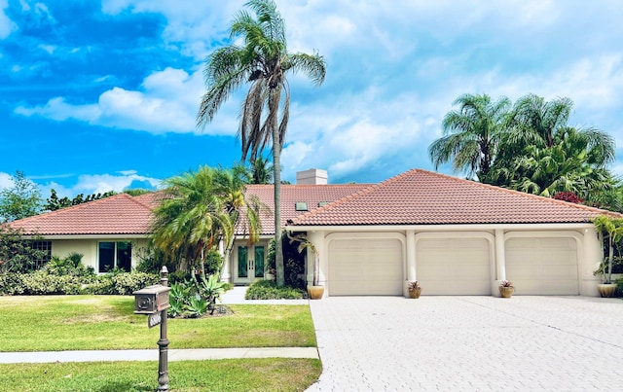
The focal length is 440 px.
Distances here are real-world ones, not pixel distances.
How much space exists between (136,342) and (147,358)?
1419mm

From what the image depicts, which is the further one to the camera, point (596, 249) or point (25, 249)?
point (25, 249)

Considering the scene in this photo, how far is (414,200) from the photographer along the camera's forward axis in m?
18.4

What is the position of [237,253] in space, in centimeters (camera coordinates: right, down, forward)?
(-394, 304, 2344)

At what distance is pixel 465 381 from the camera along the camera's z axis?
6375 mm

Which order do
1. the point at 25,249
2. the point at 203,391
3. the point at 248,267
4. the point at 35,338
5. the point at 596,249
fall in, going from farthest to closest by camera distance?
1. the point at 248,267
2. the point at 25,249
3. the point at 596,249
4. the point at 35,338
5. the point at 203,391

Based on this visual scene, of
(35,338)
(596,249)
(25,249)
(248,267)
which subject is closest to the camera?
(35,338)

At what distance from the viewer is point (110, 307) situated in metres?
14.6

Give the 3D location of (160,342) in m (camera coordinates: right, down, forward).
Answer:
(-2.00, 1.94, 5.86)

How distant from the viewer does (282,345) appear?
8812 millimetres

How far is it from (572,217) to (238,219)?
12.4 metres

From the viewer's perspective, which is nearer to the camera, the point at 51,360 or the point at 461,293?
the point at 51,360

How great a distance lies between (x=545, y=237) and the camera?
56.2 ft

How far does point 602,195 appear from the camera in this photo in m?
20.7

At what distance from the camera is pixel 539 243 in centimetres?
1723

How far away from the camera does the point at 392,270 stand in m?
17.5

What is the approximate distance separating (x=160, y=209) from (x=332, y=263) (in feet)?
22.5

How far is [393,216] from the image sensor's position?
1720 centimetres

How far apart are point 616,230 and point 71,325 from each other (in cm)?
1756

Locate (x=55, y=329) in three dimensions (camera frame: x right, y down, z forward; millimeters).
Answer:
(-6337, 3307, 10984)

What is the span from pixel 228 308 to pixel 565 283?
12.8 meters

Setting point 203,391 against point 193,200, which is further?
point 193,200

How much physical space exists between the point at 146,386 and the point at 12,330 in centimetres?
694
